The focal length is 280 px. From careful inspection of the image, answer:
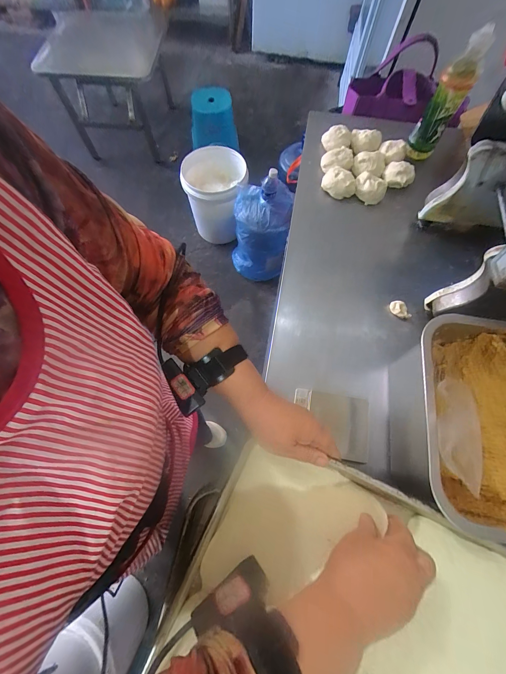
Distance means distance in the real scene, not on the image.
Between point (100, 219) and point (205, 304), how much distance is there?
0.436 ft

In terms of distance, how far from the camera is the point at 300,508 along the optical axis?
1.092ft

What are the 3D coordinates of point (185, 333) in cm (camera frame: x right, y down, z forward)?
(-7.7, -0.4, 31.5)

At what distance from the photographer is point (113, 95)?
149.4cm

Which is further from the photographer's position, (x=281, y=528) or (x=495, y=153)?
(x=495, y=153)

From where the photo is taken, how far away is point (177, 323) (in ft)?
1.033

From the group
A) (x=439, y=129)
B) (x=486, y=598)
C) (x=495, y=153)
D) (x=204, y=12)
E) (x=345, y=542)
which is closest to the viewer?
(x=345, y=542)

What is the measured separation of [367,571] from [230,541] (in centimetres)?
15.8

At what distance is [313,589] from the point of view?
0.235 m

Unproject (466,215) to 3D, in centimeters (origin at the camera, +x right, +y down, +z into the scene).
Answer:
(45.0, -25.6, 60.0)

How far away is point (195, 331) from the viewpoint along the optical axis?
31.7 centimetres

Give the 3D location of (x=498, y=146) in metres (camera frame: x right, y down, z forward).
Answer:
(0.408, -0.317, 0.475)

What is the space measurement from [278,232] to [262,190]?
0.576 ft

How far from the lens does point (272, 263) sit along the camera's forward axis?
1342 millimetres

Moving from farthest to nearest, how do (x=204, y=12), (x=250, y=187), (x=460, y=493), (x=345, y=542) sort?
(x=204, y=12)
(x=250, y=187)
(x=460, y=493)
(x=345, y=542)

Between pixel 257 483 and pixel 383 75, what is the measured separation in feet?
4.121

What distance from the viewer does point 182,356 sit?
33.6 cm

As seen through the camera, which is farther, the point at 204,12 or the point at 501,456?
the point at 204,12

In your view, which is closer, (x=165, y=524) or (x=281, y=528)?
(x=281, y=528)

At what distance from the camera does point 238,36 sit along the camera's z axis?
1.737m

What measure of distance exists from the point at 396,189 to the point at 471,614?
777 millimetres

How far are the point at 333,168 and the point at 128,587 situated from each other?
1504 mm

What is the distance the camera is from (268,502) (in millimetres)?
337
